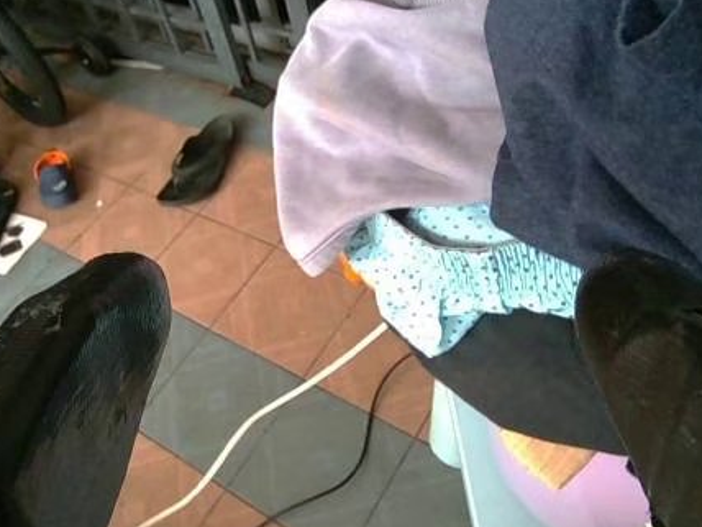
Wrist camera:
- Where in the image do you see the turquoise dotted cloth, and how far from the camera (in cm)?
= x=461, y=286, 28.0 centimeters
